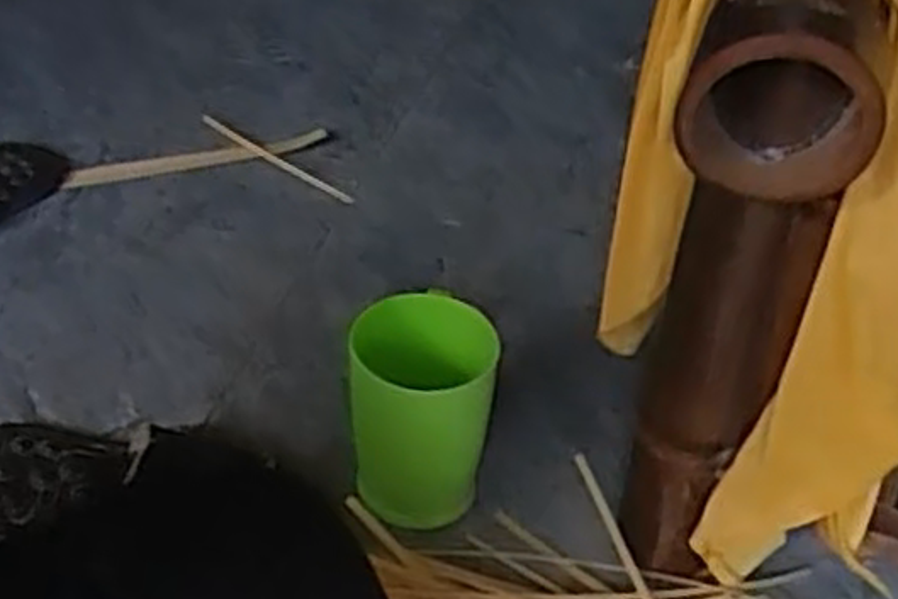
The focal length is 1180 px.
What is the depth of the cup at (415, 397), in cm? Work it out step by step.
Endpoints: (424, 291), (424, 530)
Actual size ~ 15.3 cm
Apparent size = 530 - 291 = 239 px
Distance = focal length * actual size / apparent size = 1180 * 15.3 / 239 = 75.5 cm
